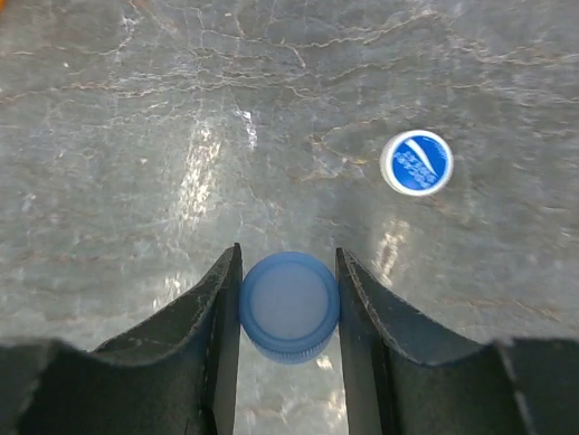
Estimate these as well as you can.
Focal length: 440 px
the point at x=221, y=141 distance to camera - 21.5 cm
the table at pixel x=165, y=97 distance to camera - 21.5 cm
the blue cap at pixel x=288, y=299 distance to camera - 13.6 cm
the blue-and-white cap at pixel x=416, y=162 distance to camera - 19.1 cm
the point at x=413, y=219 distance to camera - 20.9 cm
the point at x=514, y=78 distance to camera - 19.6 cm
